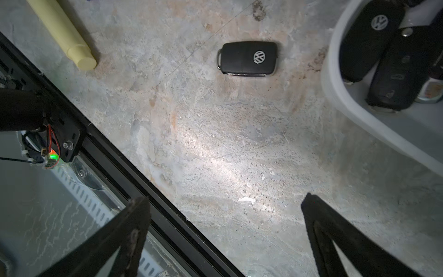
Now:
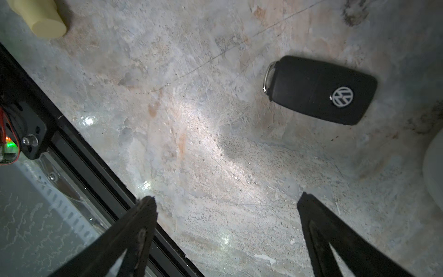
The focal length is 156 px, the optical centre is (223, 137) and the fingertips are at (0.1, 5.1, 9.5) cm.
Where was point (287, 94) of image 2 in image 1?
[229, 64]
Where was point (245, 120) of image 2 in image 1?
[212, 92]
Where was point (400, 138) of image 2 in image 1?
[307, 77]
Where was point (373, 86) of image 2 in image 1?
[275, 46]
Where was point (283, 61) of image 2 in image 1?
[223, 47]
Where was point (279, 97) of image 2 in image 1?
[226, 68]
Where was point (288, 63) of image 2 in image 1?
[227, 47]
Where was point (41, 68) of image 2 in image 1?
[78, 93]
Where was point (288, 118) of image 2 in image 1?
[238, 83]
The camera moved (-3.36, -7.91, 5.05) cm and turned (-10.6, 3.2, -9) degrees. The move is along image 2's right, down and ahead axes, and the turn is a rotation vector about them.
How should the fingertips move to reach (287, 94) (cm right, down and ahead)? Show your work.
Match in image 1: (229, 64)
Lens distortion: small, but non-square pixels can throw off triangulation
Depth: about 11.4 cm
Right of the camera: about 4.6 cm
Down from the camera: about -2.9 cm
From the fingertips = (right, down, depth) - fingertips = (4.6, -2.9, 11.4) - (0.1, 5.1, 9.5) = (4.5, -8.0, 1.9) cm
Is that point where the fingertips would close? no
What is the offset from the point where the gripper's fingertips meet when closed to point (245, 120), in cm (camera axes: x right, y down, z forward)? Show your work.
Match in image 1: (212, 92)
Lens distortion: small, but non-square pixels can throw off triangulation
Depth: about 13.9 cm
Right of the camera = (x - centre x) * depth / focal length = (245 - 223) * 13.9 / 156 = 2.0 cm
Down from the camera = (y - centre y) * depth / focal length = (120 - 137) * 13.9 / 156 = -1.5 cm
From the fingertips = (right, down, depth) - fingertips = (2.0, -1.5, 13.9) - (0.1, 5.1, 9.5) = (1.9, -6.6, 4.4) cm
Is that point where the fingertips would close? no
